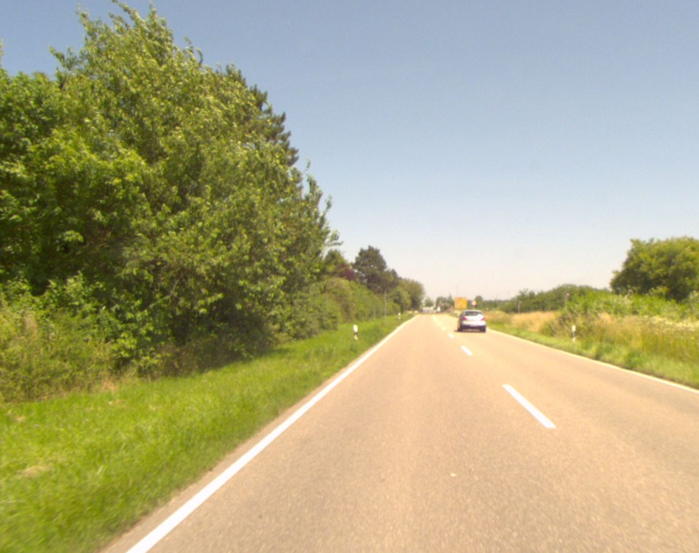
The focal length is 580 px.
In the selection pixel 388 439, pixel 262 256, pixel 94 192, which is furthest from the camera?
pixel 262 256

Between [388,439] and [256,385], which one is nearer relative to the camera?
[388,439]

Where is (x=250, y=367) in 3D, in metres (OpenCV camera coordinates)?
(-2.91, 2.87, 18.41)

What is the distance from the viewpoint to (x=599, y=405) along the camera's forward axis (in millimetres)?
9297

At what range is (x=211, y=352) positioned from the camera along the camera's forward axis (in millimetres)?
18269

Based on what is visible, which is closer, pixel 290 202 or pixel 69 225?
pixel 69 225

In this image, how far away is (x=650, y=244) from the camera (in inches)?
1313

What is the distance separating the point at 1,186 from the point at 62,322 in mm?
3111

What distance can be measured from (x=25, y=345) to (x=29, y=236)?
389 centimetres

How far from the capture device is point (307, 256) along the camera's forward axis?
66.6ft

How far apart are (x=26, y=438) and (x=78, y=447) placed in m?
1.70

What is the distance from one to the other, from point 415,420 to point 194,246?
886cm

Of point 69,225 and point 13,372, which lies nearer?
point 13,372

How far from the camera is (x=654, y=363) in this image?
13.8 metres

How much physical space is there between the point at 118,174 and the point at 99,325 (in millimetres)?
3710

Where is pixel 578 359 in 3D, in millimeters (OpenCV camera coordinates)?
(7675, 2758, 18320)

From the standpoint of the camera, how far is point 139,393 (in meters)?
14.0

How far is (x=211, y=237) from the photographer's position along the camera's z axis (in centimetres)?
1579

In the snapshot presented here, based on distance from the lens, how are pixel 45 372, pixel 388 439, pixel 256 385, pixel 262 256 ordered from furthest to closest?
pixel 262 256 > pixel 256 385 > pixel 45 372 > pixel 388 439

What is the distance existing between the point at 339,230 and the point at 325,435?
16.8 metres

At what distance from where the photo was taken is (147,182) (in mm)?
15910

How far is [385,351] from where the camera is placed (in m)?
22.2

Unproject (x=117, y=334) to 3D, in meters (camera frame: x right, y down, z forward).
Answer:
(-5.56, 1.47, 15.07)
